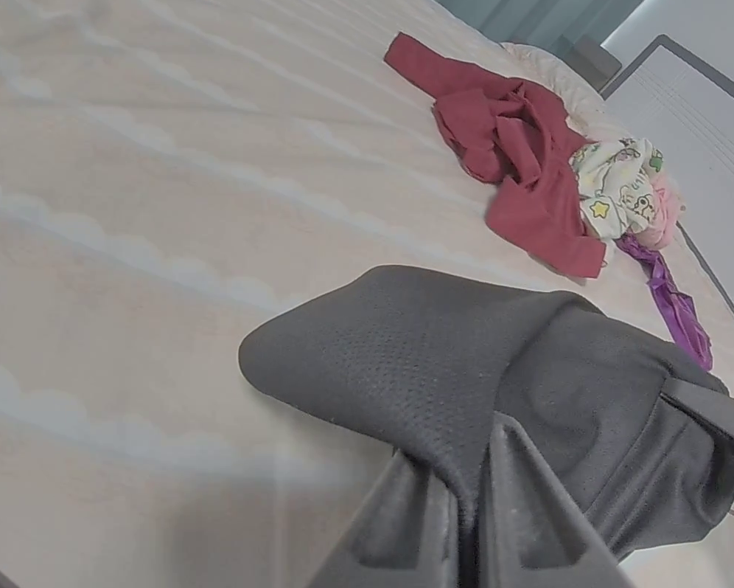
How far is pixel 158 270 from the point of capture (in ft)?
0.56

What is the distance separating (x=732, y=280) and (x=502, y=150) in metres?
0.83

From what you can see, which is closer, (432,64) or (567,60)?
(432,64)

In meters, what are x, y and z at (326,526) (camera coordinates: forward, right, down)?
(0.148, -0.020, 0.093)

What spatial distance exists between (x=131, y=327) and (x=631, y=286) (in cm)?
53.7

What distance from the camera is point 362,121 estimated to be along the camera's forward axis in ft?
1.07

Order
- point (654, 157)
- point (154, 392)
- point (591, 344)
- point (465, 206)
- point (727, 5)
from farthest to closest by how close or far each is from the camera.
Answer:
point (727, 5) → point (654, 157) → point (465, 206) → point (591, 344) → point (154, 392)

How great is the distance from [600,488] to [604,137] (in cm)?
83.4

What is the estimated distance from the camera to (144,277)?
167mm

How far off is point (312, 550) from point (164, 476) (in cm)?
6.0

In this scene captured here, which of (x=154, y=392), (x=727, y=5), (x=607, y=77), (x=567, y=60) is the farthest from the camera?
(x=567, y=60)

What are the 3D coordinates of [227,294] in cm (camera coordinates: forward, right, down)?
(18.4, -6.6, 0.1)

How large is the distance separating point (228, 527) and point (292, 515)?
0.082ft

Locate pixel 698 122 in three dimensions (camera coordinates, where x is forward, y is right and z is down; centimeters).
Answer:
(79.6, 99.4, -50.1)

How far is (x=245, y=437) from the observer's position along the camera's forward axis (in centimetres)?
15.5

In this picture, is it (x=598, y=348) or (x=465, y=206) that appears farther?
(x=465, y=206)

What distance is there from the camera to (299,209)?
0.766 ft

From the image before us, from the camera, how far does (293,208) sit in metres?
0.23

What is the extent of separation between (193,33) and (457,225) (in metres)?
0.28

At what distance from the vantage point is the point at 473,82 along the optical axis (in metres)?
0.41

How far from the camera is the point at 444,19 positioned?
2.728ft

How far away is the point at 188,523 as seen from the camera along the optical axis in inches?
5.00

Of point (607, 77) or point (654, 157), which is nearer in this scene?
point (654, 157)
